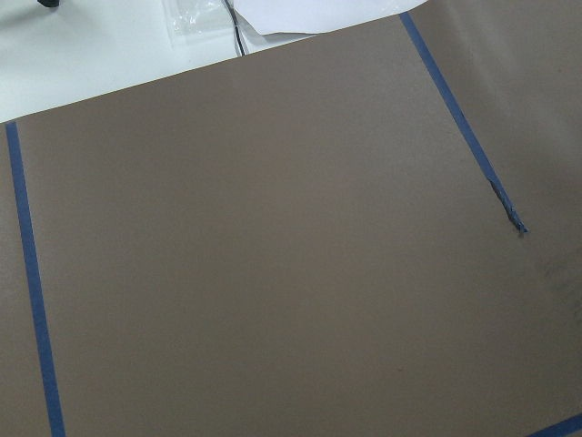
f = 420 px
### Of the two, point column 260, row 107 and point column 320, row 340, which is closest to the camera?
Point column 320, row 340.

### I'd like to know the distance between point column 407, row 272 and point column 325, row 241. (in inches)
2.9 inches.

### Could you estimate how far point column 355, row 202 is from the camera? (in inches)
14.8 inches.

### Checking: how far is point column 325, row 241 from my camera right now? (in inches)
14.4 inches.

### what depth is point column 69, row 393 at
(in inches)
12.8 inches.

